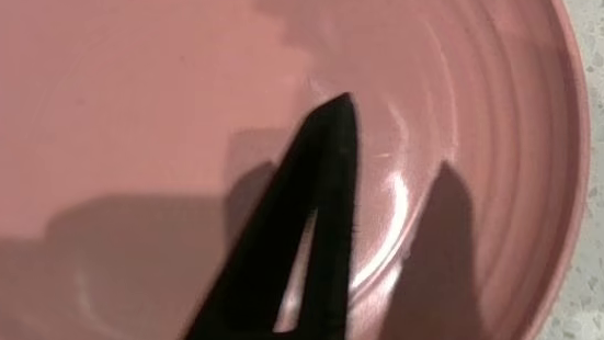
What depth would a depth sensor at the camera report for the pink plate located at x=157, y=123? Answer in a sentence.
Answer:
It's roughly 207 mm from the lens.
What distance is the spot at pixel x=81, y=184 from the camera at? Tell me briefly.
Answer:
Approximately 206 mm.
the depth at the spot at pixel x=456, y=41? Tell me briefly.
Answer:
200 mm, roughly.
What's the camera's distance to the spot at pixel x=254, y=38? Tell me briefly.
Answer:
Maybe 209 mm.
How far from the camera would you say the spot at pixel x=463, y=229 is? Answer in a sentence.
Answer:
That's 191 mm.
Guess how far the spot at pixel x=183, y=125 is from the lens. Tell me briefly.
Answer:
Looks like 207 mm.
What's the straight distance from the pink plate located at x=157, y=123 over to the spot at pixel x=526, y=191? Tell me briefly.
Answer:
Best guess: 103 mm.
Depth estimate for the spot at pixel x=526, y=191, please. Tell me briefly.
Answer:
About 184 mm from the camera.
